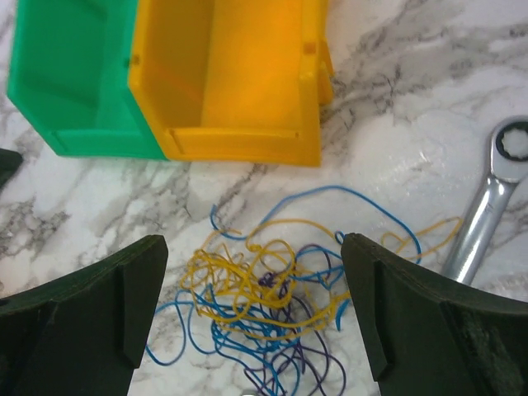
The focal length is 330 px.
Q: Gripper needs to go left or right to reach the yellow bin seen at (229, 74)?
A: left
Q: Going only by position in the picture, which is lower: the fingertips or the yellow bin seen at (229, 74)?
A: the fingertips
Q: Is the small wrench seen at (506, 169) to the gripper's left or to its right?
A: right
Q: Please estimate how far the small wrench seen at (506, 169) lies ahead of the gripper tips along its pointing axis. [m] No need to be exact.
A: 0.06 metres
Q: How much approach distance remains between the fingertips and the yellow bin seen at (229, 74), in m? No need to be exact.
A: 0.17 metres
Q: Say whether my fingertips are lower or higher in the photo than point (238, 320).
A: higher
